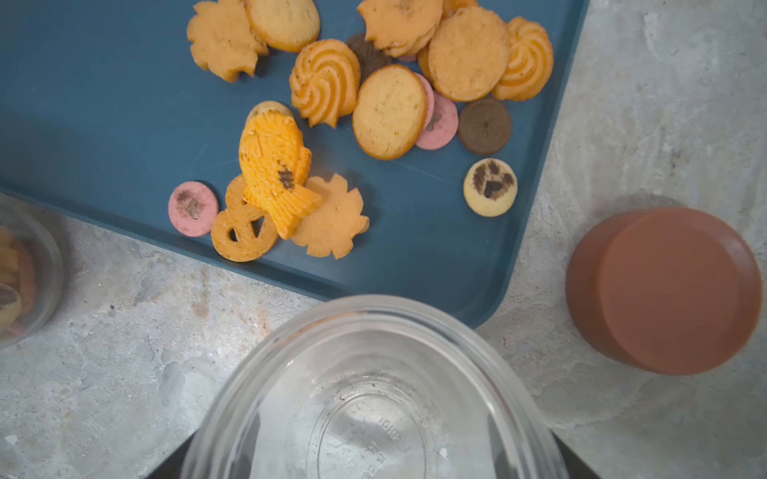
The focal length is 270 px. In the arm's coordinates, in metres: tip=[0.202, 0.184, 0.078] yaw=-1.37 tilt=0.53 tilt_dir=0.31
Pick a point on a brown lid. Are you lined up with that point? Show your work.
Brown lid: pixel (664, 280)
Where the gripper would land: (380, 351)
Offset right in the picture ≈ 0.151 m
Offset up in the picture ≈ 0.042 m
Picture right, in the arm's axes = (cos(yaw), sin(yaw)) = (cos(-1.37), sin(-1.37)) = (0.199, -0.980)
Picture up, in the arm's axes = (-sin(yaw), cos(yaw)) = (0.980, 0.199)
Move = offset right * picture right + offset up * picture up = 0.151 * (0.199, -0.980) + 0.042 * (0.980, 0.199) = (0.071, -0.140) m
Goal = tip + move = (0.202, 0.184) + (0.071, -0.140) = (0.273, 0.044) m
Length of the move = sqrt(0.071^2 + (-0.140)^2) = 0.157 m
Lined up (within 0.02 m)? 0.157 >= 0.02, so no
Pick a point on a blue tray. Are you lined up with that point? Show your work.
Blue tray: pixel (118, 122)
Where the gripper would land: (380, 351)
Offset right in the picture ≈ -0.163 m
Offset up in the picture ≈ 0.132 m
Picture right, in the arm's axes = (cos(yaw), sin(yaw)) = (cos(-1.37), sin(-1.37)) = (0.199, -0.980)
Picture up, in the arm's axes = (-sin(yaw), cos(yaw)) = (0.980, 0.199)
Move = offset right * picture right + offset up * picture up = -0.163 * (0.199, -0.980) + 0.132 * (0.980, 0.199) = (0.097, 0.186) m
Goal = tip + move = (0.202, 0.184) + (0.097, 0.186) = (0.299, 0.370) m
Length of the move = sqrt(0.097^2 + 0.186^2) = 0.210 m
Lined up (within 0.02 m)? 0.210 >= 0.02, so no
